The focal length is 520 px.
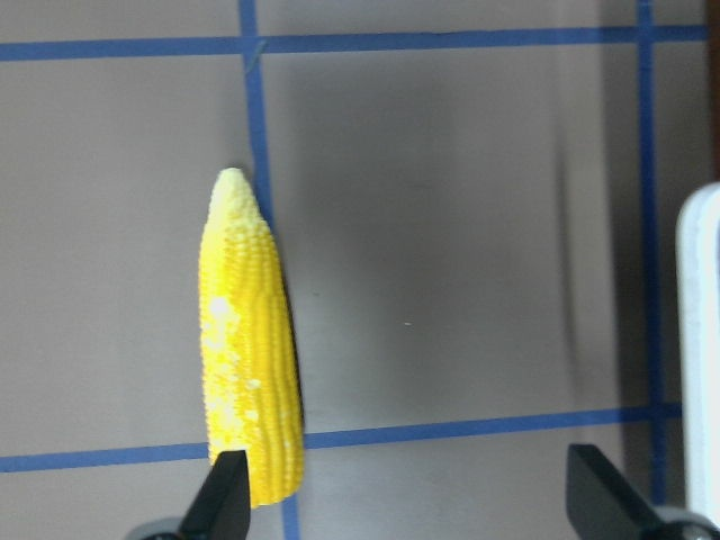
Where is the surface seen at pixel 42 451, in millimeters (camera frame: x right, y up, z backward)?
(-198, -111, -320)

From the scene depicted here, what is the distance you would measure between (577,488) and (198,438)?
252 mm

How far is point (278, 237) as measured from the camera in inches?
12.57

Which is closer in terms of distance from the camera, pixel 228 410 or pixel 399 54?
pixel 228 410

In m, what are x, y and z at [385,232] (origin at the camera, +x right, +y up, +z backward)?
(0.014, 0.025, -0.323)

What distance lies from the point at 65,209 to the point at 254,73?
138mm

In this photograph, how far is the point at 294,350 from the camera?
0.327 metres

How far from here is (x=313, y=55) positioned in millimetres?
310

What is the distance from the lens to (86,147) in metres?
0.306

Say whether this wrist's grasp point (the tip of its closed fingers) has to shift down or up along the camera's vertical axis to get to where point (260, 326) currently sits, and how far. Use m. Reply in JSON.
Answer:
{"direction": "up", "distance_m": 0.028}

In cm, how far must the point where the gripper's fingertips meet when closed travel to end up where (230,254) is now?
15.9

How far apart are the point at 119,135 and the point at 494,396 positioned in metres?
0.280

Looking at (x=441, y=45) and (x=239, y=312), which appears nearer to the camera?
(x=239, y=312)

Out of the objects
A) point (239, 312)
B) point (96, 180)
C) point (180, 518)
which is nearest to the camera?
point (239, 312)

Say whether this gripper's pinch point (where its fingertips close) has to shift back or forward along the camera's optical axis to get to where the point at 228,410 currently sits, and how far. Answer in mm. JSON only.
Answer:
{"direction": "forward", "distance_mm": 120}

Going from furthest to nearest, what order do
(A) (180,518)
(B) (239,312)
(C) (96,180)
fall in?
1. (A) (180,518)
2. (C) (96,180)
3. (B) (239,312)

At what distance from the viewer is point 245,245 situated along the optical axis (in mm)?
280

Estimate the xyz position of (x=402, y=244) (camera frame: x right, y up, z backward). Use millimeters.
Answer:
(24, 17, -324)

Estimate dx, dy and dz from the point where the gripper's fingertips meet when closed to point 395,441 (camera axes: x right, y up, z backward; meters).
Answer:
(0.008, -0.051, -0.175)

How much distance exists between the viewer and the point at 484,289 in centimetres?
33.0

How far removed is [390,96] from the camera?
1.035 feet

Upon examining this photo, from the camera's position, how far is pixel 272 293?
28.7 centimetres

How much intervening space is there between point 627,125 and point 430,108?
0.125 meters

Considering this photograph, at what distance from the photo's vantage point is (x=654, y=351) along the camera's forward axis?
340 mm

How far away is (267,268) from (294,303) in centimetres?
4.5

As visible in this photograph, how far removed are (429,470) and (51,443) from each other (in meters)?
0.237

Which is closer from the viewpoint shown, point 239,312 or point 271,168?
point 239,312
